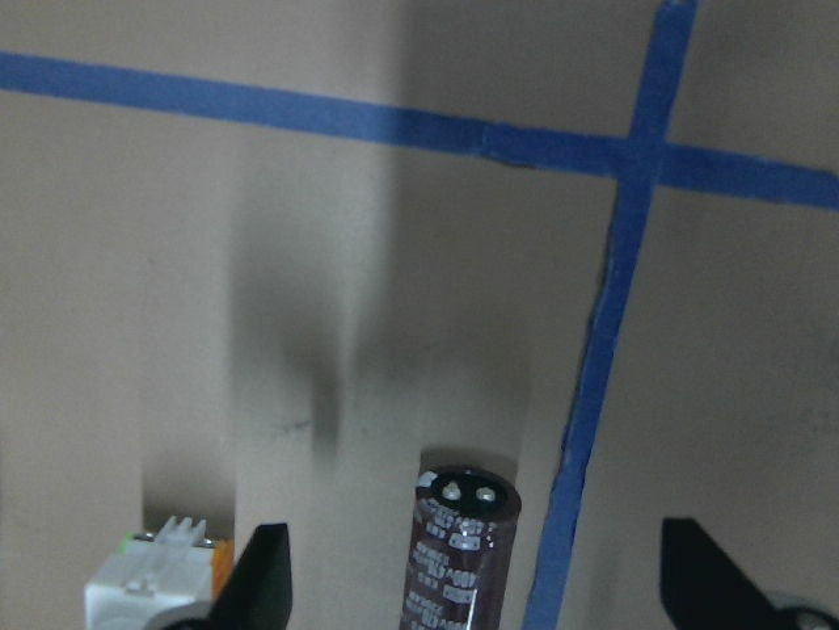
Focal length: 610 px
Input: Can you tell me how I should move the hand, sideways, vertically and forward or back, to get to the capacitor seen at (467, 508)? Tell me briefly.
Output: Looks like 0.000 meters to the left, 0.004 meters up and 0.008 meters forward.
